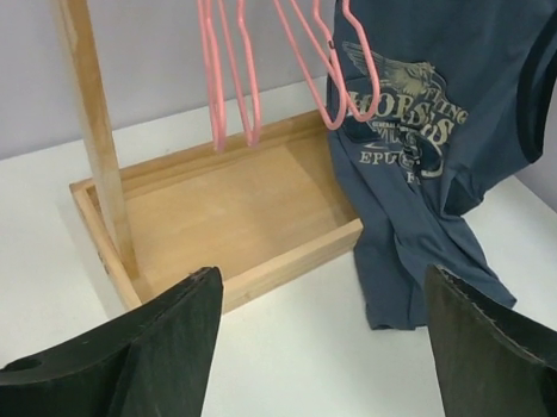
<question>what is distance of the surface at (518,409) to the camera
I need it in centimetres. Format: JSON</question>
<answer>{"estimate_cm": 7.4}</answer>
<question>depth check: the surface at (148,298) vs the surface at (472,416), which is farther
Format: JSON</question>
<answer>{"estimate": "surface at (148,298)"}</answer>
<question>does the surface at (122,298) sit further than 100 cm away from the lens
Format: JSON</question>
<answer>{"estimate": false}</answer>
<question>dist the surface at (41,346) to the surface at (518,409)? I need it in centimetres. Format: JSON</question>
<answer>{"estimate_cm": 56.1}</answer>
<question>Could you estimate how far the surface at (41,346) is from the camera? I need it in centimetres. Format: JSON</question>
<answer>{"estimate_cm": 53.2}</answer>
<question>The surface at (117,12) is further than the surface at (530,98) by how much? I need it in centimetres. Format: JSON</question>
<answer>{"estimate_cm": 9.6}</answer>
